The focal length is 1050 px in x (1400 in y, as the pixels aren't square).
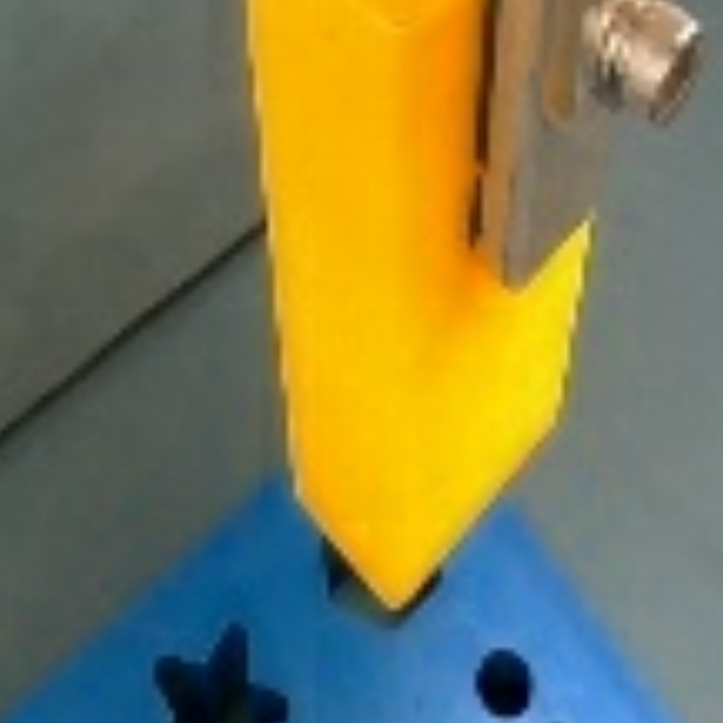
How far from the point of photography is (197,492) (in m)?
0.431

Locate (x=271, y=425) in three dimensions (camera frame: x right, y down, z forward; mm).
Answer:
(-38, 20, 446)

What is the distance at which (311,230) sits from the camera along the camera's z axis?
0.475 feet

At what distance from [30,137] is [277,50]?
1.022 feet

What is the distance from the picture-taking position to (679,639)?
0.411m

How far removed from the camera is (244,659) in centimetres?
37.3

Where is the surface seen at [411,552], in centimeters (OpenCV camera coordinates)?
(0.9, 2.4, 17.9)

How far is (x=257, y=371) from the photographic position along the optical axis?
45.8cm

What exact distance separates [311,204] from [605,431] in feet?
1.093

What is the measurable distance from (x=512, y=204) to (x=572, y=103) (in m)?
0.014

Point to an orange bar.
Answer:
(425, 184)

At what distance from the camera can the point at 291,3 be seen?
123 millimetres

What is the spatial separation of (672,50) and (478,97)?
0.025m

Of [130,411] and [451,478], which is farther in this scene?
[130,411]

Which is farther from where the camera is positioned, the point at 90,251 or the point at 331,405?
the point at 90,251

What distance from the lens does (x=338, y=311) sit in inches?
5.90

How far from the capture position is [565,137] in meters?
0.128
